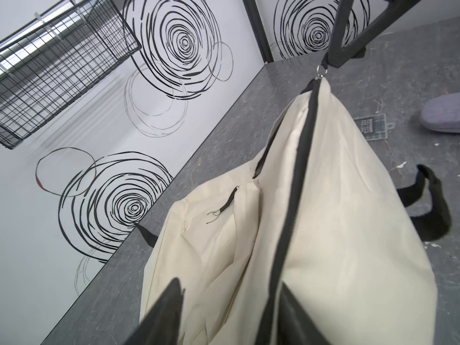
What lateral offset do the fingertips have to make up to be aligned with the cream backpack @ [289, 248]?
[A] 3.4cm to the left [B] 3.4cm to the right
B

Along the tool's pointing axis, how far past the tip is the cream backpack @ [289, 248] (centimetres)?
1.4cm

